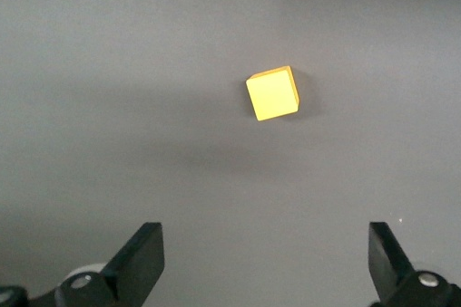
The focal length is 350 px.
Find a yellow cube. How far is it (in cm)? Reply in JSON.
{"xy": [274, 96], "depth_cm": 40.2}
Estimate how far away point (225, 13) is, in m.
0.438
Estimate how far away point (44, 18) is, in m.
0.454
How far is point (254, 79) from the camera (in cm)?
40.0
